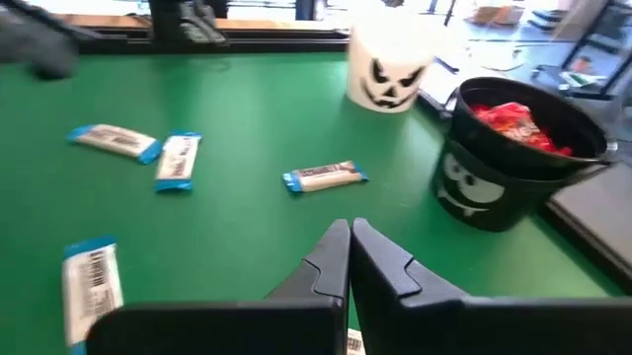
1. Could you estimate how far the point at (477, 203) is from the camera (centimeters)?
About 32 cm from the camera.
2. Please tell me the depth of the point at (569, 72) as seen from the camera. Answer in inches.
I'd say 117 in.
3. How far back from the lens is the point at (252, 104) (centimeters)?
Roughly 46 cm from the viewpoint.
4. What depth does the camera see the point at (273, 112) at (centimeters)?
Roughly 45 cm from the viewpoint.
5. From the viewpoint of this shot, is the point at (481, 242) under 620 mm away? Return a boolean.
True
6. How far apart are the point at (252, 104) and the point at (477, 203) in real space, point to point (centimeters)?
Roughly 32 cm.
